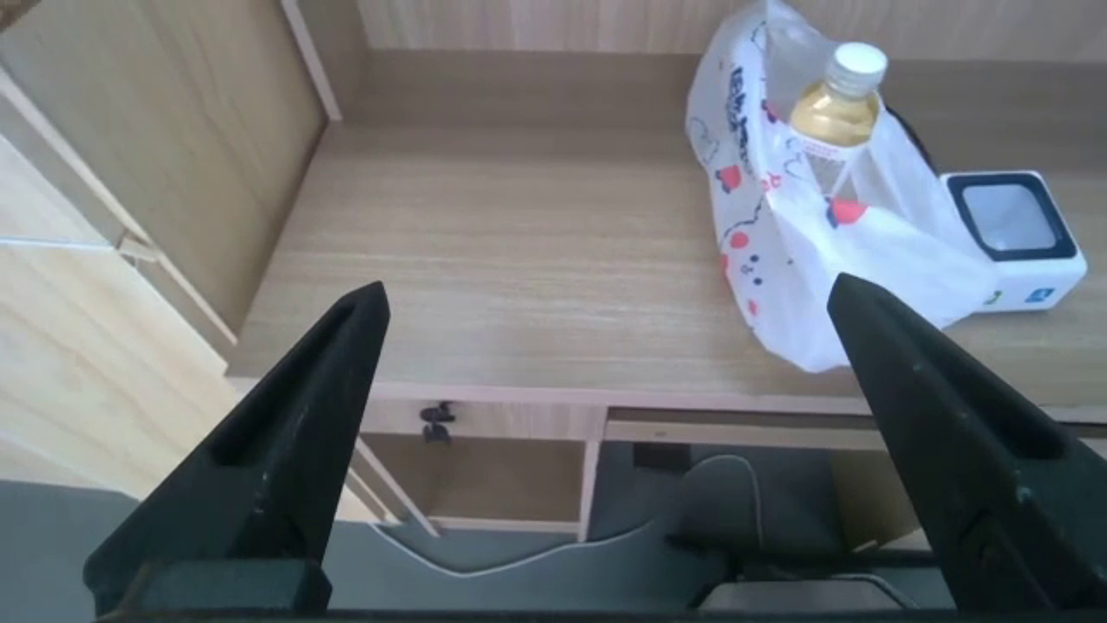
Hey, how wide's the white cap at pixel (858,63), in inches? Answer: It measures about 1.4 in.
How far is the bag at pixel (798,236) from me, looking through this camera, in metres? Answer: Roughly 0.378 m.
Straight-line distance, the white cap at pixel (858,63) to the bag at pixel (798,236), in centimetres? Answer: That's roughly 13.1 cm.
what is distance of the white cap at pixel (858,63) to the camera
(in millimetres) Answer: It's 392 mm away.
